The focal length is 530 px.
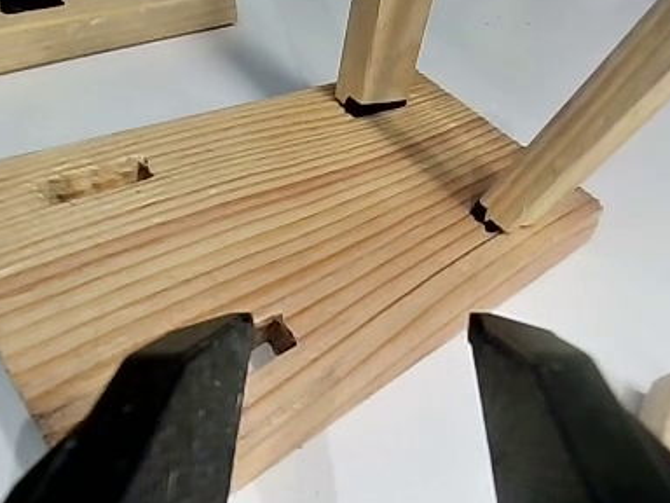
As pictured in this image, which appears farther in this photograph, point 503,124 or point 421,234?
point 503,124

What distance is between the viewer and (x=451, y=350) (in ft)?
0.62

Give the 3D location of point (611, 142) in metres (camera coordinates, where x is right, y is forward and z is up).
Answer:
(0.093, 0.175, 0.037)

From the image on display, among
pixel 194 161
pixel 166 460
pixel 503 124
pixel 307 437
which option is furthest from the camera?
pixel 503 124

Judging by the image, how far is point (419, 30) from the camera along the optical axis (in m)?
0.24

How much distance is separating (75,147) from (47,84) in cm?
8.1

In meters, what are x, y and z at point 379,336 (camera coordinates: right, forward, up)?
(0.014, 0.162, -0.026)

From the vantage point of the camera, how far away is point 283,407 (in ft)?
0.46

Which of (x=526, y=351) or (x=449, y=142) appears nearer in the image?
(x=526, y=351)

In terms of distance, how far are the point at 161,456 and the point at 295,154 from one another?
0.17m

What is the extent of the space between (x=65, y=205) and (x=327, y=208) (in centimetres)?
8.4

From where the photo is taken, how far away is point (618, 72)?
0.16 meters

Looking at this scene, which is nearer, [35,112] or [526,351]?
[526,351]

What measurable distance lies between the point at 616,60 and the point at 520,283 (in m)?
0.09

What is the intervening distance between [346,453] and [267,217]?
0.08 metres

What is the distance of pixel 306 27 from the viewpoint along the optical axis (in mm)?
346

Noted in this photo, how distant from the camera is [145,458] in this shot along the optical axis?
0.201 ft

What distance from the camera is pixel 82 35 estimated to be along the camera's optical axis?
0.28m

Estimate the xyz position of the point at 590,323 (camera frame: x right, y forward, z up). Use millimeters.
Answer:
(105, 209, -30)

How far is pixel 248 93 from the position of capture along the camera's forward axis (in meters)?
0.28

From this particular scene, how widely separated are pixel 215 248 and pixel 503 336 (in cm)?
11.0

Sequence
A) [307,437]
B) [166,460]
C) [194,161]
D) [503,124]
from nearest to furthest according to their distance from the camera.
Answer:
[166,460] → [307,437] → [194,161] → [503,124]

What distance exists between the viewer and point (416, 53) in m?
0.25
